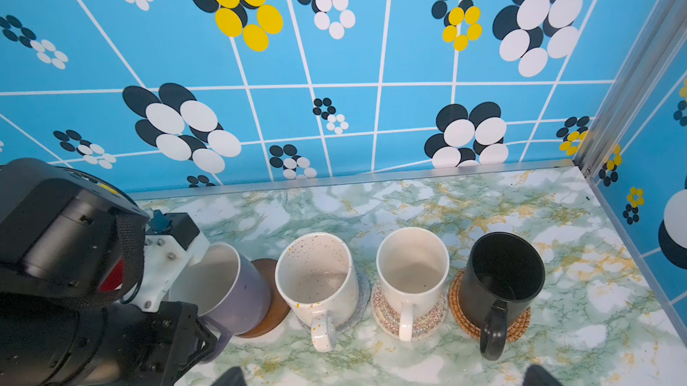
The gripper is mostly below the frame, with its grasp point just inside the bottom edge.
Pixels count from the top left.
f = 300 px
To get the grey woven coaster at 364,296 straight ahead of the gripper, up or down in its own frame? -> Down.
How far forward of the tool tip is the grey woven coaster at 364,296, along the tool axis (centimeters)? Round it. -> 27 cm.
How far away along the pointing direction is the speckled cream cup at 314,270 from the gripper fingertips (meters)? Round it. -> 0.28 m.
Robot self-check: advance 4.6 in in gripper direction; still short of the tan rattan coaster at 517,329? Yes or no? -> Yes.
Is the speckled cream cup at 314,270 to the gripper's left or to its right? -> Left.
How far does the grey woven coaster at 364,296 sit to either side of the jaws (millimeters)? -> 19 mm to the left.
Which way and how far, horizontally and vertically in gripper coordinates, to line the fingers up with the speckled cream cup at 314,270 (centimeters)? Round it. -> 9 cm to the left; 17 cm down.
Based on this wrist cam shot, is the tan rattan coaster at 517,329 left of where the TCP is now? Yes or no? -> No.
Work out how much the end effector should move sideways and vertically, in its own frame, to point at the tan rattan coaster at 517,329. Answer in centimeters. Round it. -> 18 cm to the right; 21 cm down.
